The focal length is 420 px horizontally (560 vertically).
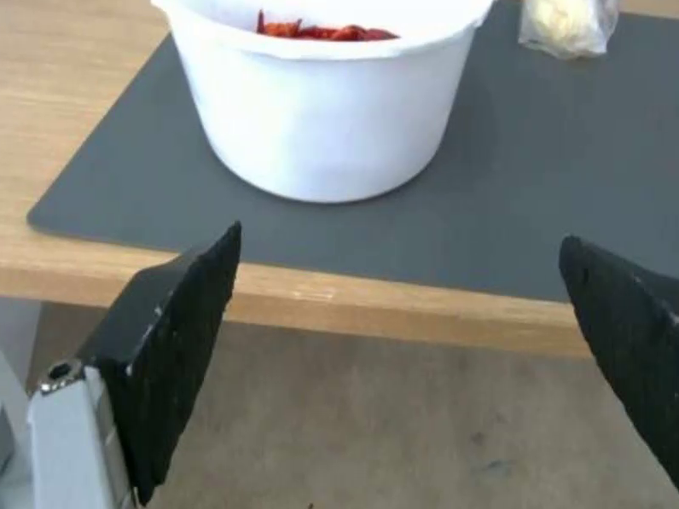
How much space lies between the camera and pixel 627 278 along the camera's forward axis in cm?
9.5

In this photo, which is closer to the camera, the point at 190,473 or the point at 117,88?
the point at 117,88

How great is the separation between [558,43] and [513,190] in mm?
193

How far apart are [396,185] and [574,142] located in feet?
0.555

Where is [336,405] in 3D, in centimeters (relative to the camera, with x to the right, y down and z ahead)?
(-0.8, 30.2, 111.6)

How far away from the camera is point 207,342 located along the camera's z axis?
11.0cm

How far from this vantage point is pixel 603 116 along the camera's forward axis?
0.366 m

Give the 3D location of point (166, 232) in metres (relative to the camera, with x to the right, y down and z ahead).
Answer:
(-0.108, -0.010, 0.268)

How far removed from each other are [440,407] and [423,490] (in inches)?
6.95

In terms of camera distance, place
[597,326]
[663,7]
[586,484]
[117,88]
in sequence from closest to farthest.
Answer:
[597,326]
[117,88]
[663,7]
[586,484]

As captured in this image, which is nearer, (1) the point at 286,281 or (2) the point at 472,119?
(1) the point at 286,281

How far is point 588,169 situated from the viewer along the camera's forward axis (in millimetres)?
321

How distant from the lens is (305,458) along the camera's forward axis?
104.2 cm

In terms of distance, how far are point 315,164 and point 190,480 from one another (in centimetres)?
94.8

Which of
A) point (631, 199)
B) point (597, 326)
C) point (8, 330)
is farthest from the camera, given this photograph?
point (8, 330)

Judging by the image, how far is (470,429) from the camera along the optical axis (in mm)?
1055

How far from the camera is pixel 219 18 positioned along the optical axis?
0.338 meters

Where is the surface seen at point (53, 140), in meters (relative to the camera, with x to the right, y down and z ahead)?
(-0.208, -0.063, 0.314)

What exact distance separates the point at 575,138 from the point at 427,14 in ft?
0.490

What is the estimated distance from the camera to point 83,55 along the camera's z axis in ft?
1.261

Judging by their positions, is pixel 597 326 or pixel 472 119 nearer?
pixel 597 326

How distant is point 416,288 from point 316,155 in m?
0.087

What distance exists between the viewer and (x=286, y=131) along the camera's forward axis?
0.826ft
